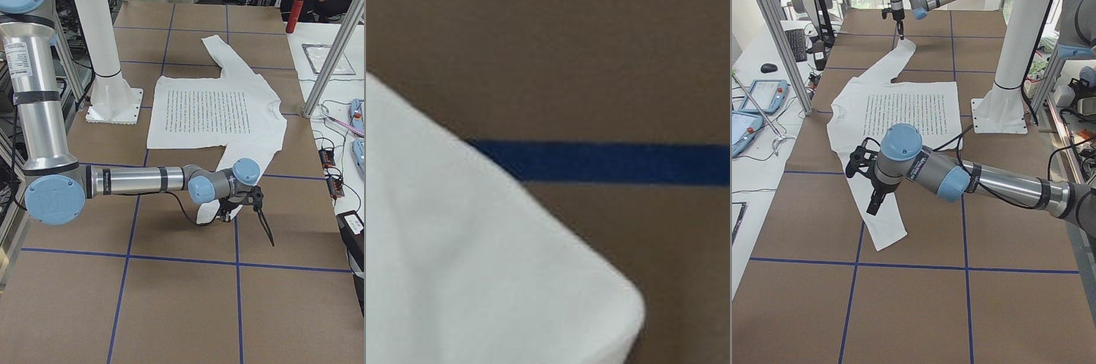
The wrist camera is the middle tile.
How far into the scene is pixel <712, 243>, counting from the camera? about 19.7 cm
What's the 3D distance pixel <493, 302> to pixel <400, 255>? about 2.6 cm
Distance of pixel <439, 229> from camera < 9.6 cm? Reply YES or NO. NO
